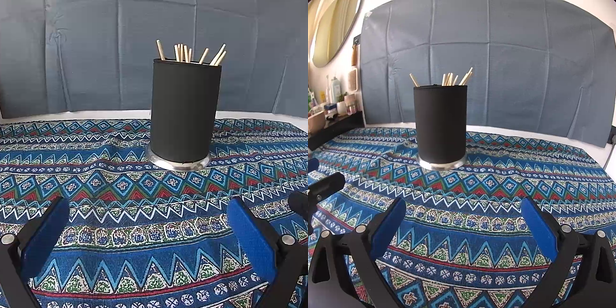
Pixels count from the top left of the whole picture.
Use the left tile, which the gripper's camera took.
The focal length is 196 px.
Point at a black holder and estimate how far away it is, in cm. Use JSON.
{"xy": [185, 109], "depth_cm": 27.0}
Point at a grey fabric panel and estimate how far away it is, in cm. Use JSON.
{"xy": [148, 16], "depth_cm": 42.6}
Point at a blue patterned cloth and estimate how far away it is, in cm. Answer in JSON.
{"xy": [116, 190], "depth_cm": 25.7}
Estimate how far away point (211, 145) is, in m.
0.385
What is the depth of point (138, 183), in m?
0.270
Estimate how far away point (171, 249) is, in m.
0.177
